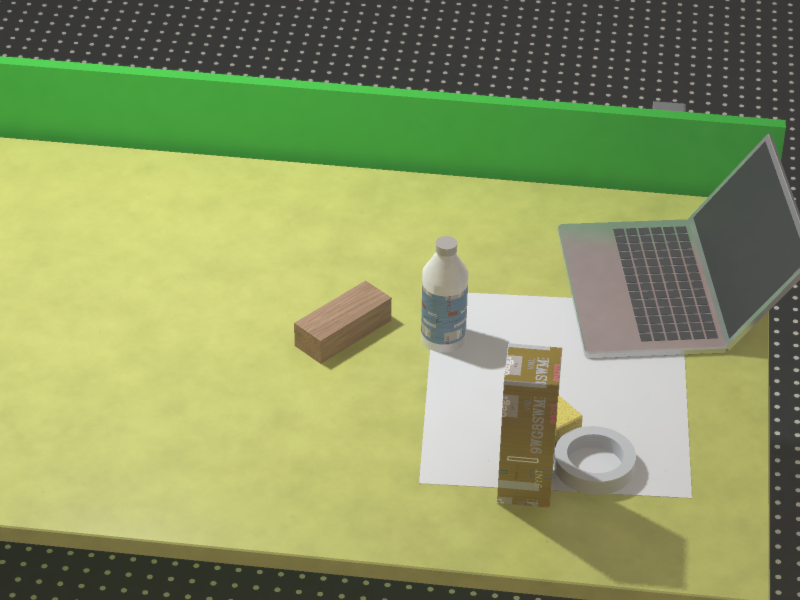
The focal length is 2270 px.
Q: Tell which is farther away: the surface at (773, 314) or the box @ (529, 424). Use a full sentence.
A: Of the two, the surface at (773, 314) and the box @ (529, 424), the farther is the surface at (773, 314).
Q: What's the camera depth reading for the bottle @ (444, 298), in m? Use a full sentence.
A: The bottle @ (444, 298) is at a depth of 3.15 m.
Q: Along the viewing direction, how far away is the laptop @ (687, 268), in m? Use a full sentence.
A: The laptop @ (687, 268) is at a depth of 3.35 m.
